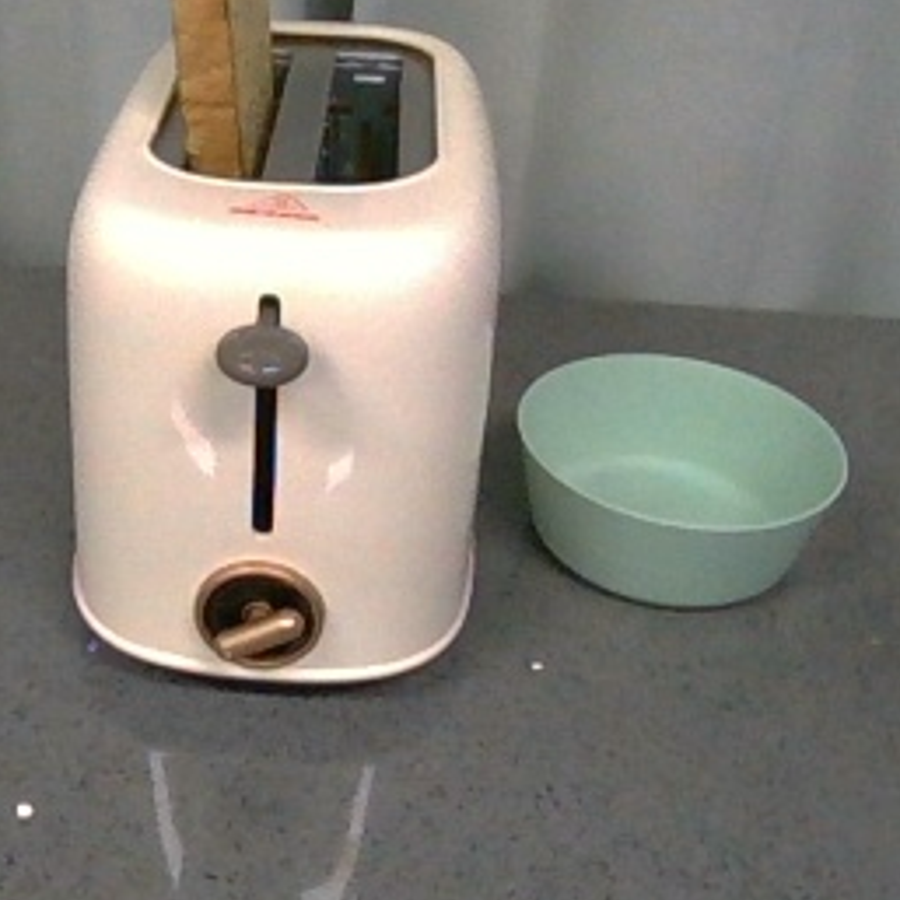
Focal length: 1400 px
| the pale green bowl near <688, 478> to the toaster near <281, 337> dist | 10.5 in |
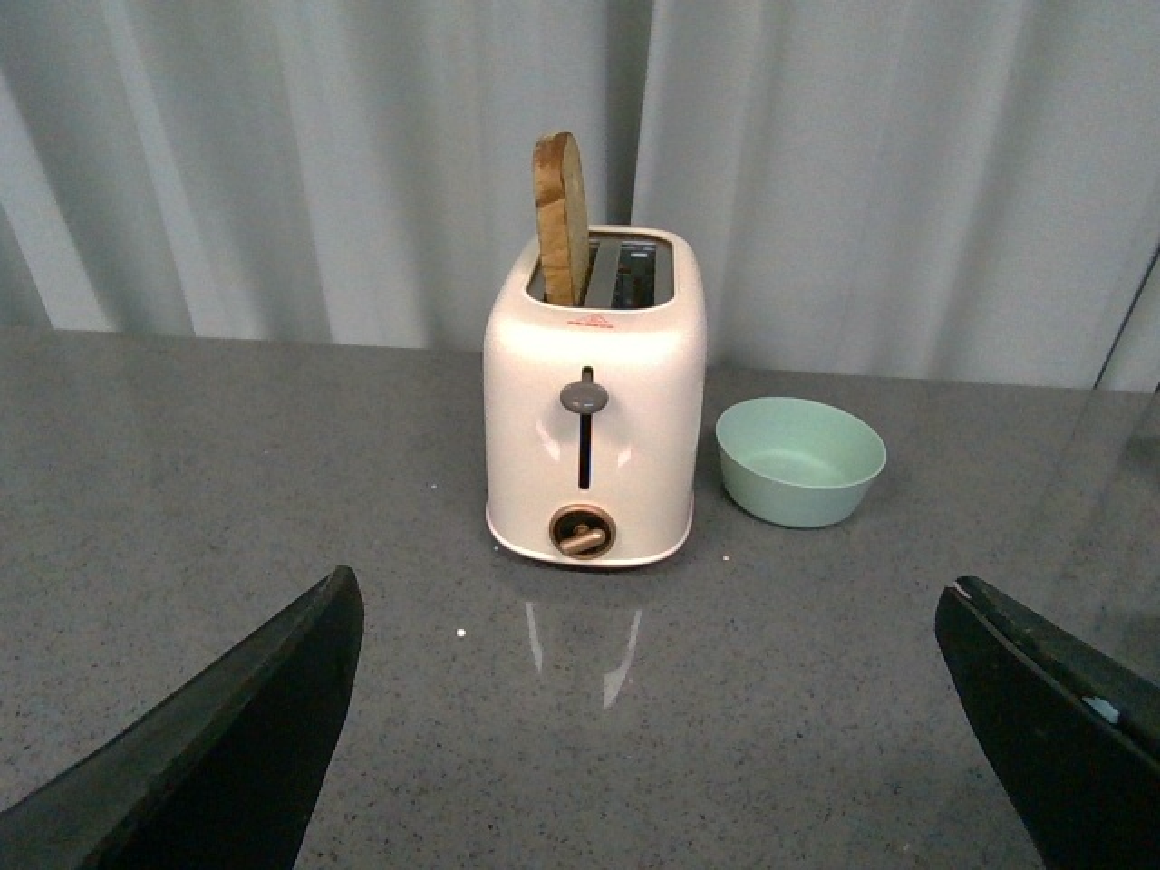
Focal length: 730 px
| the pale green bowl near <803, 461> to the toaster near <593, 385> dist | 10.5 in |
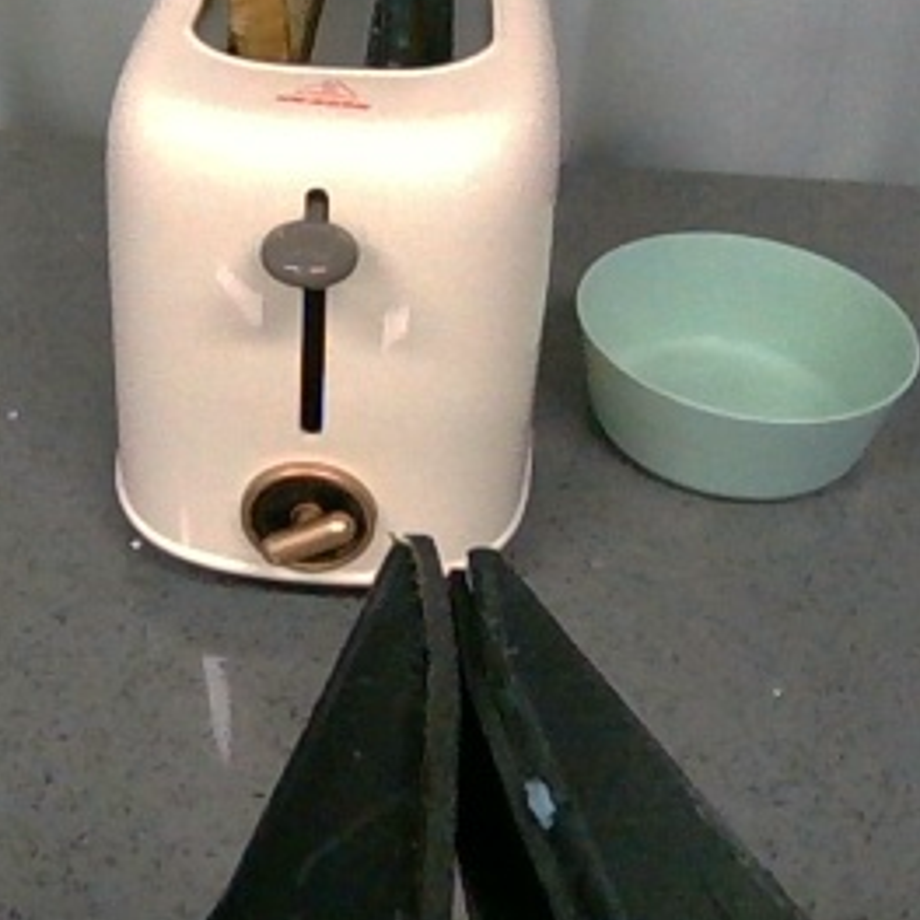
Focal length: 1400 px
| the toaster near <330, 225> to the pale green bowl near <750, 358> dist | 10.5 in |
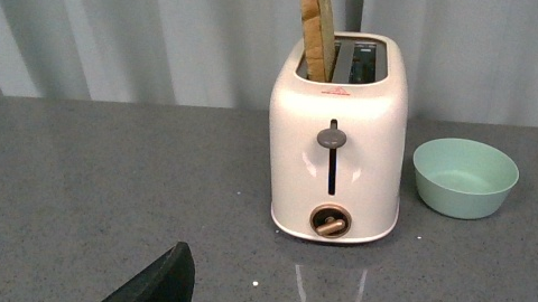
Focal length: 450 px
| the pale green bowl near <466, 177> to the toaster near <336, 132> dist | 10.5 in |
